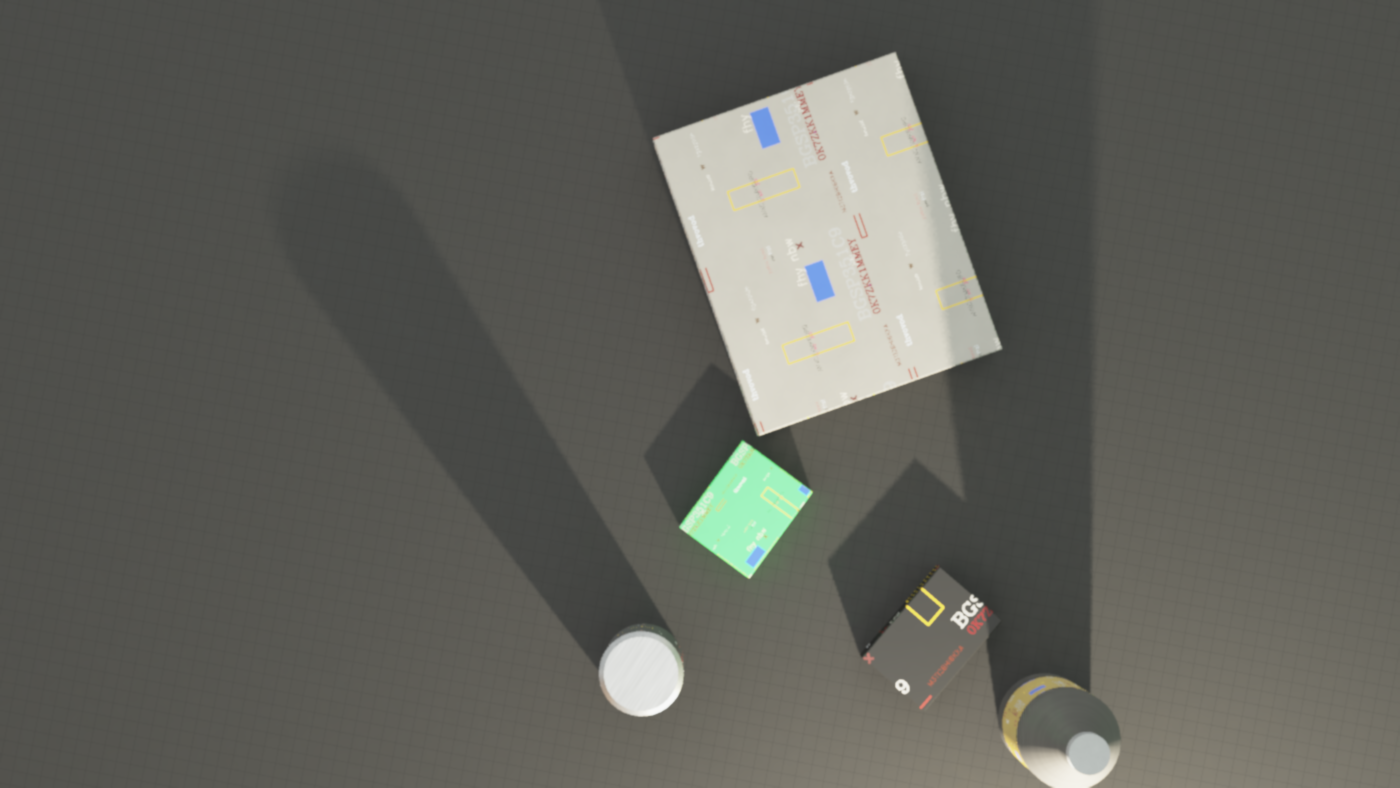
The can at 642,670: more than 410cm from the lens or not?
no
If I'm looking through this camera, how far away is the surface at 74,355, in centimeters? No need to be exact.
I'd say 258cm.
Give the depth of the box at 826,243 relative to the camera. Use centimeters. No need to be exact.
Depth: 252cm.
